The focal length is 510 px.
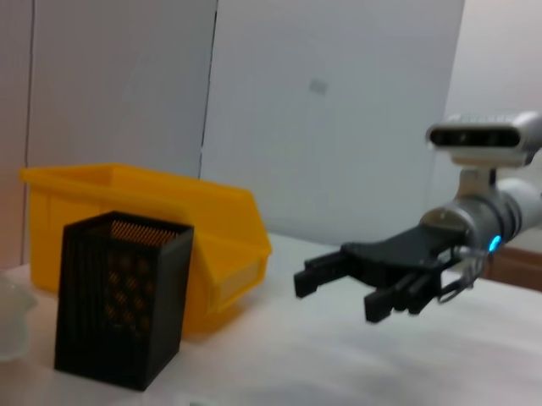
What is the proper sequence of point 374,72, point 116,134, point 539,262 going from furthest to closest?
1. point 539,262
2. point 374,72
3. point 116,134

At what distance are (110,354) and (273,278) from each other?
12.52 inches

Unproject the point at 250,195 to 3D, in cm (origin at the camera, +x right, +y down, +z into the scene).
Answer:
(-1.6, -1.0, 55.8)

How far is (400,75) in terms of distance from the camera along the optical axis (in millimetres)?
830

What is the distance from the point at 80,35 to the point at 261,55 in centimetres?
36.0

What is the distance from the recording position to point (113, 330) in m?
0.37

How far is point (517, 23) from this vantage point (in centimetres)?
238.4

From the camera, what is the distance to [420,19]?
0.81 meters

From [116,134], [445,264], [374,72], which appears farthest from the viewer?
[374,72]

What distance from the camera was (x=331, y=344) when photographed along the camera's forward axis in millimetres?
494

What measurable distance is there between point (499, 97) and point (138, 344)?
98.52 inches

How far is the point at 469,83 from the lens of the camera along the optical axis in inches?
98.27

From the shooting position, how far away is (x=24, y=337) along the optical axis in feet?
1.03

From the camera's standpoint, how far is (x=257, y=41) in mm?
890

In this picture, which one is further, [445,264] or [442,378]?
[442,378]

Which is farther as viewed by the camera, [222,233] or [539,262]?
[539,262]

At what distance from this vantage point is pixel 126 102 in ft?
2.33

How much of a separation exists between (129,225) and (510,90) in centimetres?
245.4

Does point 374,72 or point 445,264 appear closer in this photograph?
point 445,264

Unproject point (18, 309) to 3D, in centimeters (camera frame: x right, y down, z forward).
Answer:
(-17.0, 7.2, 35.9)

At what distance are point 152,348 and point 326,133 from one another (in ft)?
1.92

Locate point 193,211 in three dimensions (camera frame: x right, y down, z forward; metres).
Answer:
(-0.081, 0.007, 0.582)

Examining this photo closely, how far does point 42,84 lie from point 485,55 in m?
2.35
